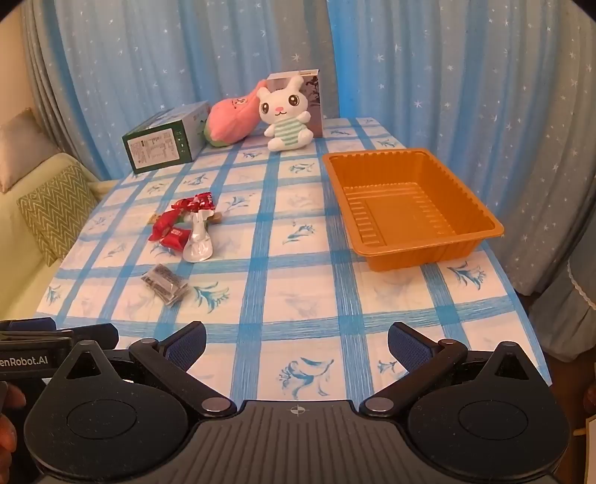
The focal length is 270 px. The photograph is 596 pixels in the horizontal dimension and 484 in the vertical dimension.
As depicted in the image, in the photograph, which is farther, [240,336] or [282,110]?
[282,110]

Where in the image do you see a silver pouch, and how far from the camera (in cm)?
(198,240), 43.1 cm

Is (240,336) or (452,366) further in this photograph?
(240,336)

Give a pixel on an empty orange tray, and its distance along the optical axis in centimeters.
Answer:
(440,253), 34.4 centimeters

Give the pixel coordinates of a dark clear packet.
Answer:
(165,285)

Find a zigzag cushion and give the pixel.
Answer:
[56,209]

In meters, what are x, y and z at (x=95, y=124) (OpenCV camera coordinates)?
(-1.084, -0.720, 1.082)

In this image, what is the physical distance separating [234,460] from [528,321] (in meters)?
0.40

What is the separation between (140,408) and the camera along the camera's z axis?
49 millimetres

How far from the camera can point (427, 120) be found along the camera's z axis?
79.8 centimetres

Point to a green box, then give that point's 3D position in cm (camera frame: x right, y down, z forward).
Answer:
(164, 143), at (-36.8, -31.8, 66.9)

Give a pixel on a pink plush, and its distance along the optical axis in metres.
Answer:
(231, 123), 0.698 metres

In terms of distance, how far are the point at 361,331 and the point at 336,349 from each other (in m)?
0.04

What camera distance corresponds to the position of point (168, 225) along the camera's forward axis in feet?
1.51

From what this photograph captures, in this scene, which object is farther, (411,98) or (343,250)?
(411,98)

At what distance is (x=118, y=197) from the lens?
2.063 feet

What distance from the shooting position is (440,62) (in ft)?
2.08

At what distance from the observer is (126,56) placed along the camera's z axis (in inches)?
31.91

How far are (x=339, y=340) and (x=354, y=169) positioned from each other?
0.34m

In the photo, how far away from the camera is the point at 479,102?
27.68 inches

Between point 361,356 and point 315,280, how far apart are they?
12.4cm

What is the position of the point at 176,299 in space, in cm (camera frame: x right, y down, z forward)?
(-16.7, 5.7, 36.1)

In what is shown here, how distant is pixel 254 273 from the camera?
39.4 centimetres
